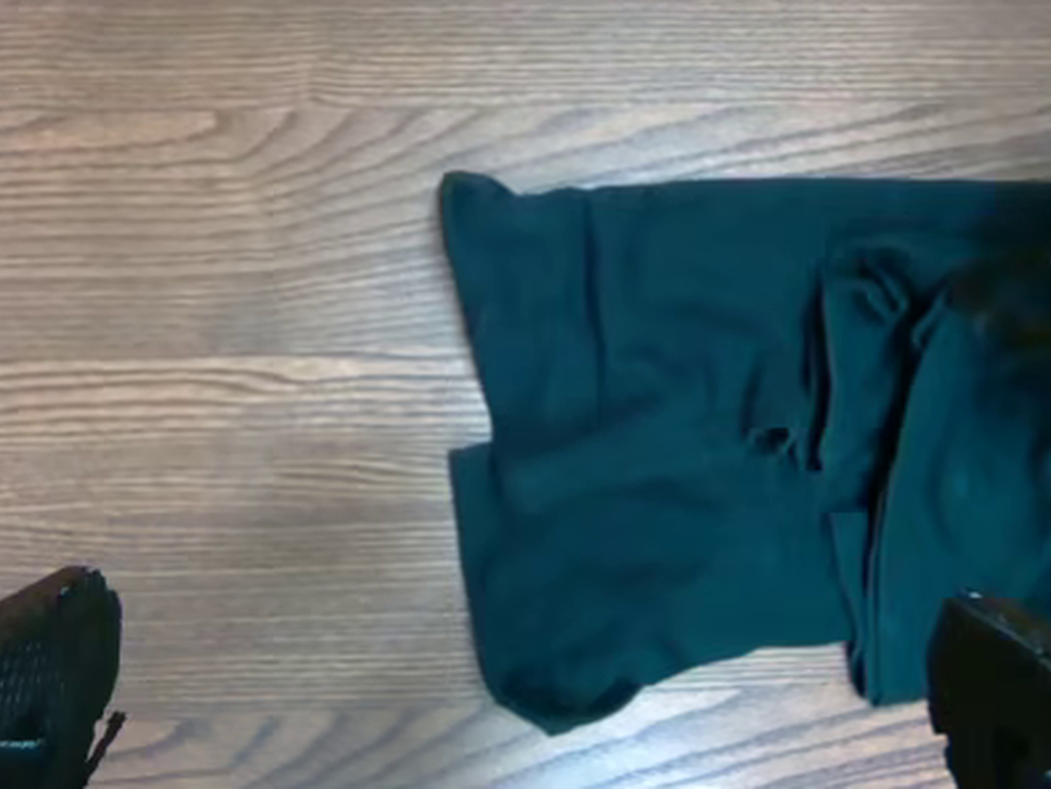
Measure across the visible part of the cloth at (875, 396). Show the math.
True span ≈ 24.7 cm
Endpoints: (856, 182), (902, 698)
Apparent span = √((902 - 856)² + (698 - 182)²) = 518 px
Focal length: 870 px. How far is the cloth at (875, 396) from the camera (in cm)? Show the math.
Distance from the camera = focal length × true span / apparent span = 870 × 24.7 / 518 = 41.5 cm
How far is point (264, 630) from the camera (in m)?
0.388
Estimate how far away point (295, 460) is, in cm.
40.1
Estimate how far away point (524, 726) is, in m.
0.387
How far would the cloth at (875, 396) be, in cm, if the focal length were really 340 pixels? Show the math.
Distance from the camera = focal length × true span / apparent span = 340 × 24.7 / 518 = 16.2 cm
